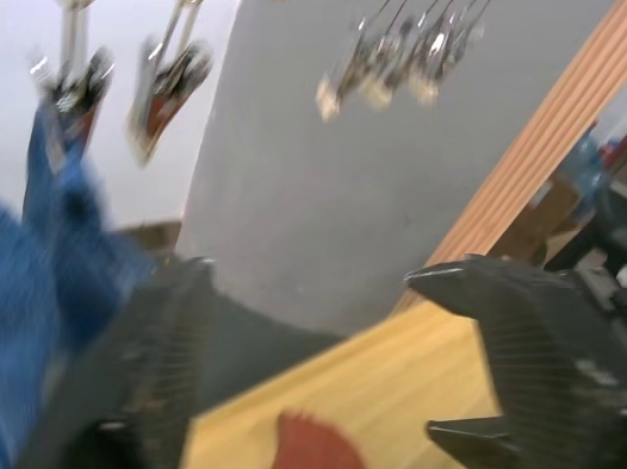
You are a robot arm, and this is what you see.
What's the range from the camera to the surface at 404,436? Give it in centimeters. about 32.7 cm
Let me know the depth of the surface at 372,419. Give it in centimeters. about 32.7 cm
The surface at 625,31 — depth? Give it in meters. about 0.383 m
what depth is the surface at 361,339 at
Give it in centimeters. about 37.7 cm
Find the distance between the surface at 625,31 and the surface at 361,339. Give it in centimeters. about 33.4 cm
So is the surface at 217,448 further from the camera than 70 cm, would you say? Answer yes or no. no
